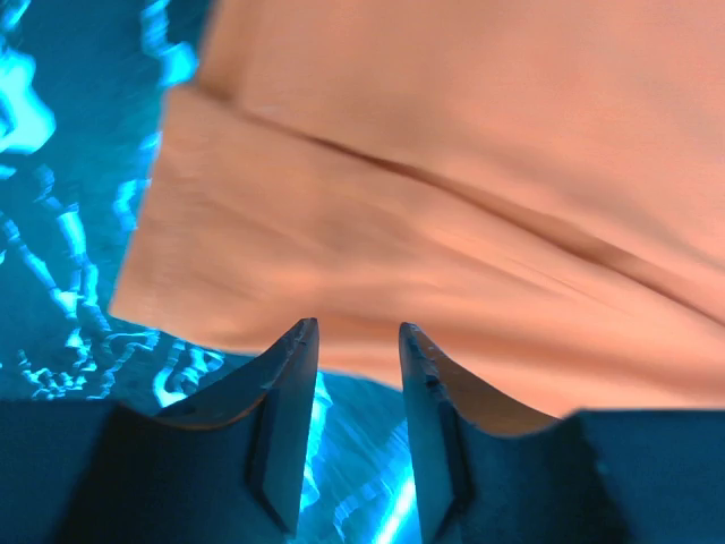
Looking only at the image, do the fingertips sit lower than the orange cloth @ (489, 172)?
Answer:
Yes.
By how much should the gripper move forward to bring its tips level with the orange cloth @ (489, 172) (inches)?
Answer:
2.2
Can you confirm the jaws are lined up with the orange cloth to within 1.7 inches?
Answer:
No.
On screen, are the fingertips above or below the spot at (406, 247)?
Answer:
Below.
